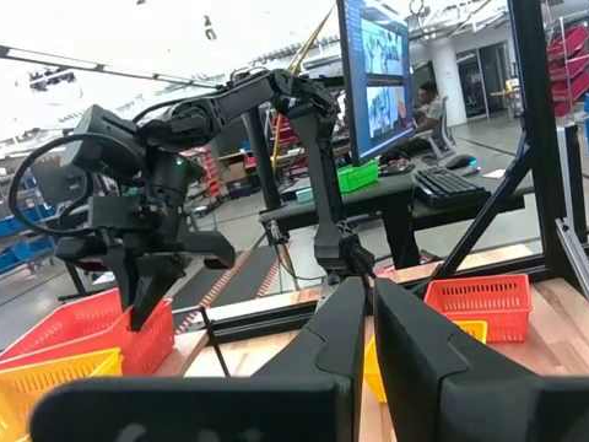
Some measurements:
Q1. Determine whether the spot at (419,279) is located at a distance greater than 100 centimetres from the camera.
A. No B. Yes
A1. A

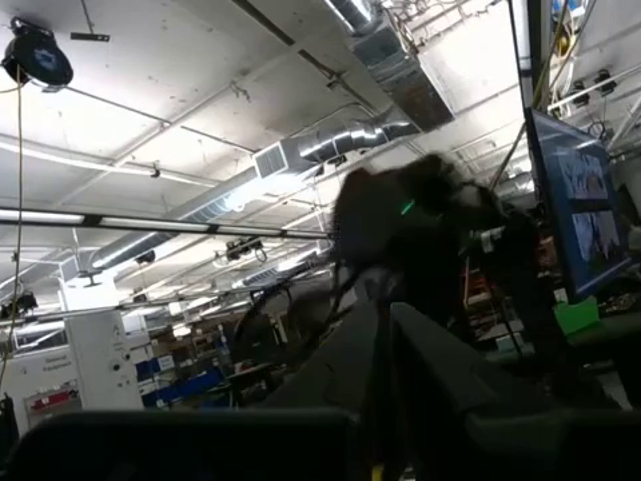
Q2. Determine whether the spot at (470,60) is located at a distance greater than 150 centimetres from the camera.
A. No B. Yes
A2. B

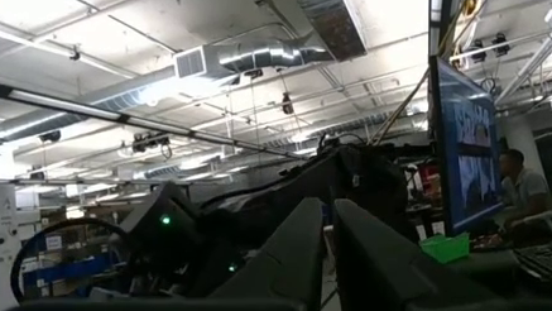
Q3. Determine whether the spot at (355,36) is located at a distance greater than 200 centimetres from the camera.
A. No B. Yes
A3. B

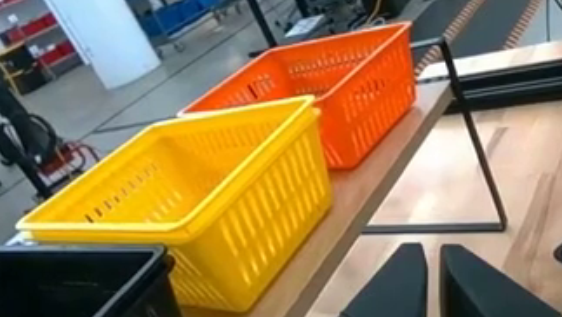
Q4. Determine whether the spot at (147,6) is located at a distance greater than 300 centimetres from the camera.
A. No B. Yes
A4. B

